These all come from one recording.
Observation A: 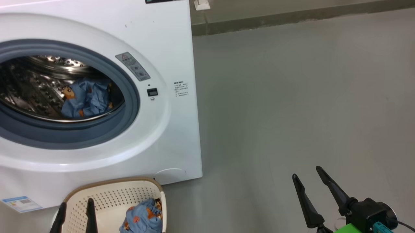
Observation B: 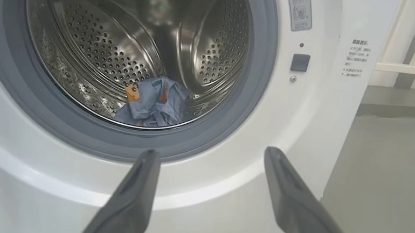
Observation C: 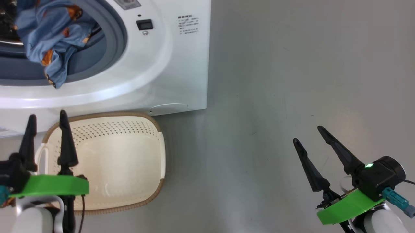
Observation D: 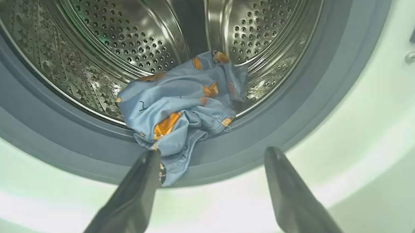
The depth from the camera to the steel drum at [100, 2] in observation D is 47.5 centimeters.
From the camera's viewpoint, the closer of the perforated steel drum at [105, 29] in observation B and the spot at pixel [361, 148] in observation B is the perforated steel drum at [105, 29] in observation B.
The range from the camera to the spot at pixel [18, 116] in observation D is 21.9 centimeters.
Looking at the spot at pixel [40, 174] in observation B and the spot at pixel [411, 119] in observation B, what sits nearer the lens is the spot at pixel [40, 174] in observation B.
